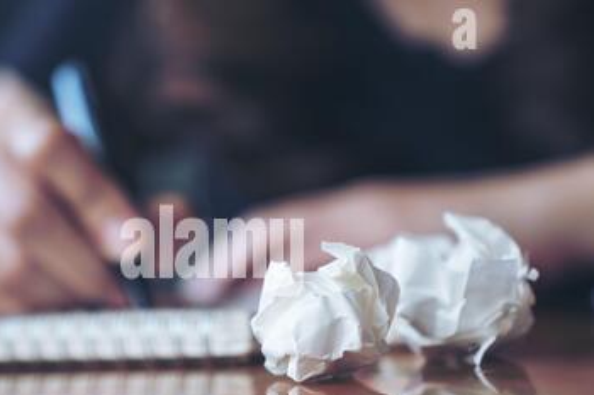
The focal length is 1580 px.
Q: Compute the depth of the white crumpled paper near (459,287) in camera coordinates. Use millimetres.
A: 573 mm
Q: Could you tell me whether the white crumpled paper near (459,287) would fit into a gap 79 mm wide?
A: yes
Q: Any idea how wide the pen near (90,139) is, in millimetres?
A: 10 mm
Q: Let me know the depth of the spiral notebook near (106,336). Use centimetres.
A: 61 cm
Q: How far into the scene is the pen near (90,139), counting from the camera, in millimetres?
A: 822 mm
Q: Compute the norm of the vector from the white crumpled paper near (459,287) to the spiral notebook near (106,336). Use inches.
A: 5 in
